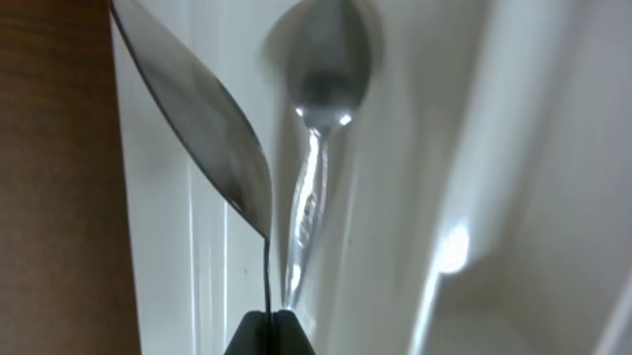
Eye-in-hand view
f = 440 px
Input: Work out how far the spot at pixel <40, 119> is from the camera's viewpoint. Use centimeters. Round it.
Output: Close to 14 centimeters.
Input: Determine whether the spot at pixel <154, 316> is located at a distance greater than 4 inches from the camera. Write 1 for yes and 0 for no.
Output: 1
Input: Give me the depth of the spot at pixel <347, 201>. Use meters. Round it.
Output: Approximately 0.18 meters.
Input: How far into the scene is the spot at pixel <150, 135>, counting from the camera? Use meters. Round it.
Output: 0.15 meters.
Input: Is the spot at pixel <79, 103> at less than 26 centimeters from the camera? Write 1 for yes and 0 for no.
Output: 1
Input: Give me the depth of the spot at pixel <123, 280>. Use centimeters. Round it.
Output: Looks like 18 centimeters.
